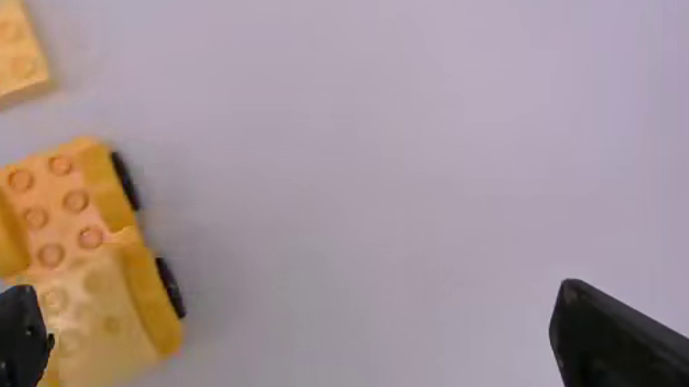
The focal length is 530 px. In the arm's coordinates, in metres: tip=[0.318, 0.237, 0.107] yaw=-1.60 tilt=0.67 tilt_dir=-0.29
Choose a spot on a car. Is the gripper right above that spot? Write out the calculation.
Car: at (80, 262)
Where the gripper would land: (237, 260)
Gap right in the image ≈ -0.061 m
Gap up in the image ≈ 0.002 m
Image right, in the arm's axes = (cos(yaw), sin(yaw)) = (cos(-1.60), sin(-1.60)) = (-0.029, -1.000)
Image up, in the arm's axes = (-sin(yaw), cos(yaw)) = (1.000, -0.029)
Move = gap right × image right + gap up × image up = -0.061 × (-0.029, -1.000) + 0.002 × (1.000, -0.029) = (0.004, 0.061) m
Target = tip + move = (0.318, 0.237) + (0.004, 0.061) = (0.322, 0.298) m
Distance to move = √(0.004² + 0.061²) = 0.061 m
Lined up (within 0.02 m)? 0.061 ≥ 0.02, so no
